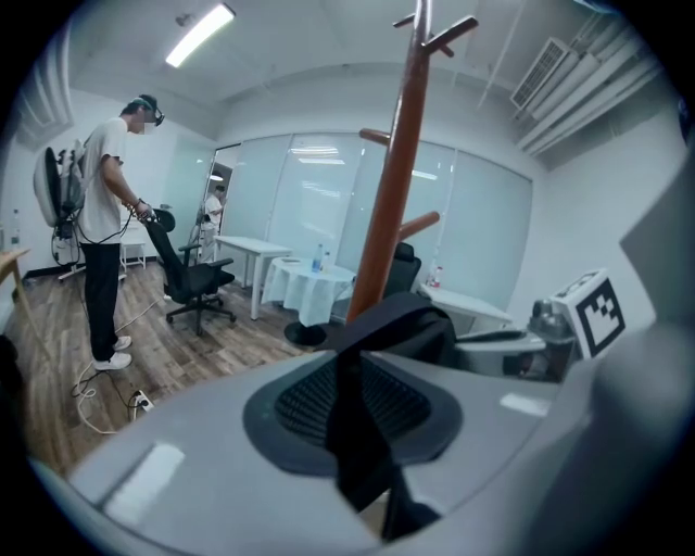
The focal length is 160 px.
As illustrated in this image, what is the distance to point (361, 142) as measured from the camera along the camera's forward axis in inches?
66.82

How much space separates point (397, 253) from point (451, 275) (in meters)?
0.69

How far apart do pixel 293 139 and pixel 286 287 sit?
7.083 feet

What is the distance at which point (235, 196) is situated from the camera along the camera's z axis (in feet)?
7.33

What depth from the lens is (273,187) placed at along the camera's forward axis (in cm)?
203.7

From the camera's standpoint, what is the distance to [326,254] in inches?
53.21

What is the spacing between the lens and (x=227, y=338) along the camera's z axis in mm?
1209

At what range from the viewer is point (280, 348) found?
52.27 inches

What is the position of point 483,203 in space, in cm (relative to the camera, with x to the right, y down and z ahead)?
(154.5, -79.4, 147.5)

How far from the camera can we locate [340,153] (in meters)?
1.77

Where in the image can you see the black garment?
(363, 436)

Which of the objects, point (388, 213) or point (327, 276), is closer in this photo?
point (388, 213)

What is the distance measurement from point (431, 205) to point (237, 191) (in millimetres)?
2857

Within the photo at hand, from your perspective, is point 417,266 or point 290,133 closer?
point 417,266

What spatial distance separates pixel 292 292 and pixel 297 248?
41.72 inches

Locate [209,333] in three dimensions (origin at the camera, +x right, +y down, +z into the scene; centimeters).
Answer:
(-125.2, 55.0, 116.1)

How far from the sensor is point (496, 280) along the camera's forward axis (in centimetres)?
153.0

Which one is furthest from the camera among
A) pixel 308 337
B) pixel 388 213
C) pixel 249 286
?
pixel 249 286
